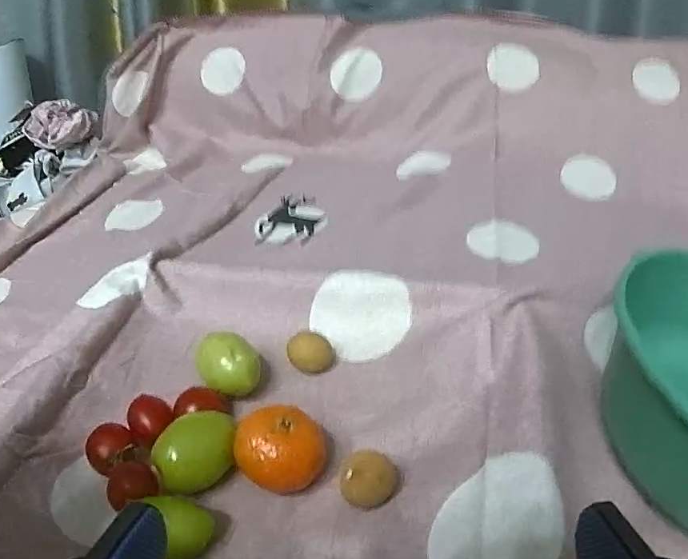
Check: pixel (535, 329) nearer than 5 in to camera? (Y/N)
N.
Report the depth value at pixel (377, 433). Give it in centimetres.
25.4 cm.
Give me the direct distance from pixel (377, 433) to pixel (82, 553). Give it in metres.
0.170 m.
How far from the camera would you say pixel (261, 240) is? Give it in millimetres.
446 mm.
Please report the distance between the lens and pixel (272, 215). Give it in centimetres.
49.0 cm.
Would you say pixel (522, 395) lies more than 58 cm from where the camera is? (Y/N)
N.
